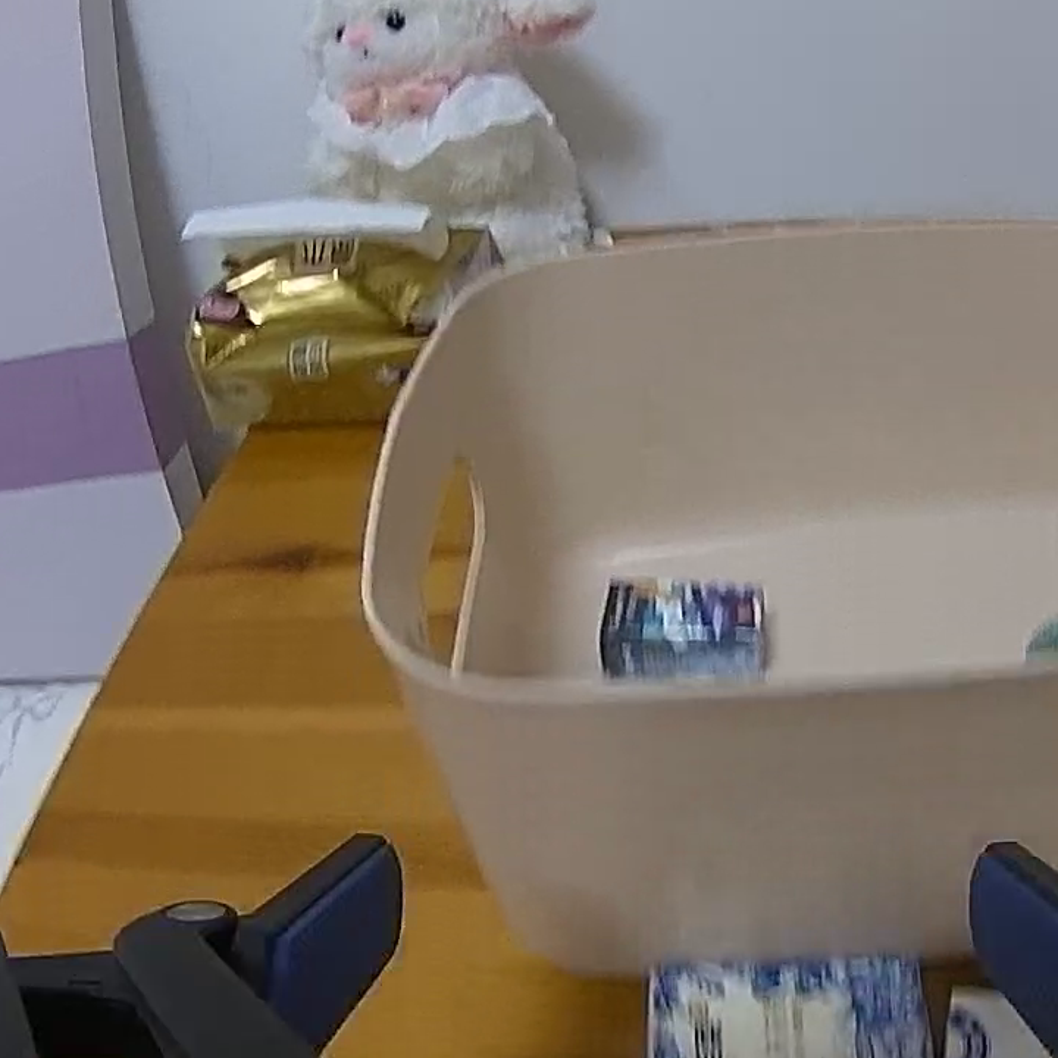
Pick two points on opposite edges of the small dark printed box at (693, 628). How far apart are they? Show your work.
Actual size ≈ 5.2 cm
Endpoints: (600, 628), (767, 628)
Size in the image = 767 - 600 = 167 px
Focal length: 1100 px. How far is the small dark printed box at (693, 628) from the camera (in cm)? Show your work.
Depth = focal length * actual size / size in the image = 1100 * 5.2 / 167 = 34.3 cm
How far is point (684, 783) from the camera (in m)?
0.200
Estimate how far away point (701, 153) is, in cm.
64.8
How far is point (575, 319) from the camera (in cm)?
34.9
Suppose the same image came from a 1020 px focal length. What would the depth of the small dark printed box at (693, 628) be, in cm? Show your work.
Depth = focal length * actual size / size in the image = 1020 * 5.2 / 167 = 31.8 cm
